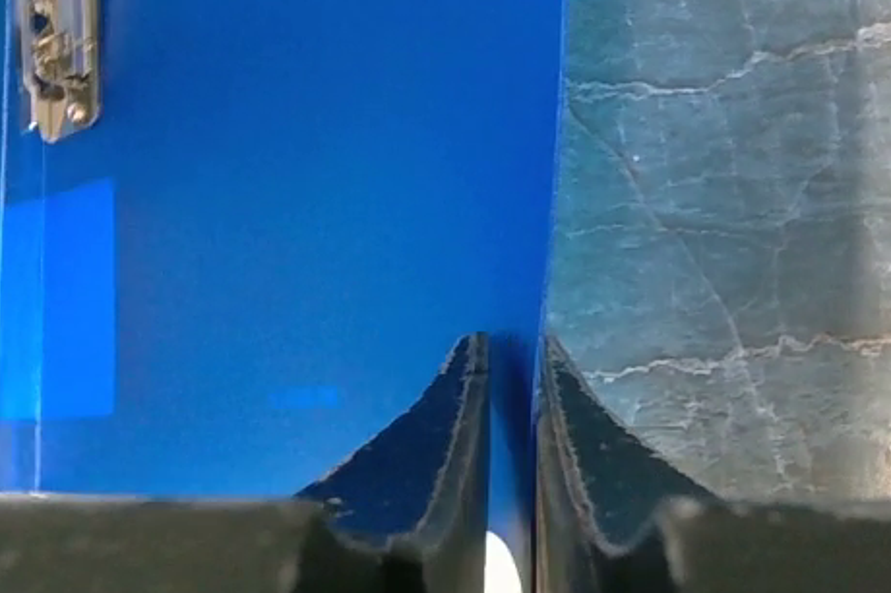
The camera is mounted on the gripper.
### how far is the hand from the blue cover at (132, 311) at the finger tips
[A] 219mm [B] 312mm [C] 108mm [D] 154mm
[D]

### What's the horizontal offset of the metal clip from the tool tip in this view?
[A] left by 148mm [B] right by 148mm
[A]

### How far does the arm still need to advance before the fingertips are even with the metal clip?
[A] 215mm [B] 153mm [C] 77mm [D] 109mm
[B]

